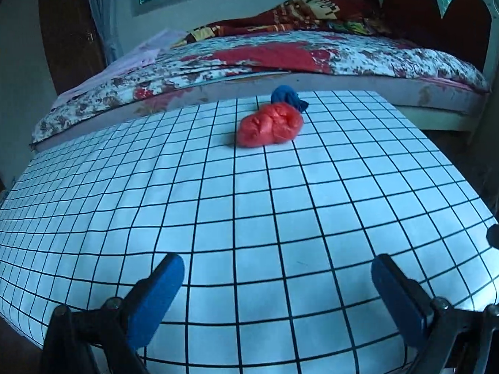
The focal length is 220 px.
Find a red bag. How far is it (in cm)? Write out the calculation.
Position in the image: (277, 123)
Opposite edges: (238, 129), (302, 119)
Span in the image = √((302 - 238)² + (129 - 119)²) = 65 px
Real span ≈ 9.6 cm
Distance = focal length × real span / span in the image = 220 × 9.6 / 65 = 32.5 cm
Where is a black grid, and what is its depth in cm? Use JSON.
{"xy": [277, 232], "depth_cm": 22.8}
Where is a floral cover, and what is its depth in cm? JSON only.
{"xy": [209, 60], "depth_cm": 50.5}
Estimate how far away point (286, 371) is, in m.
0.13
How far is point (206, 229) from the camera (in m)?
0.23
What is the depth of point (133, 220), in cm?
24.7
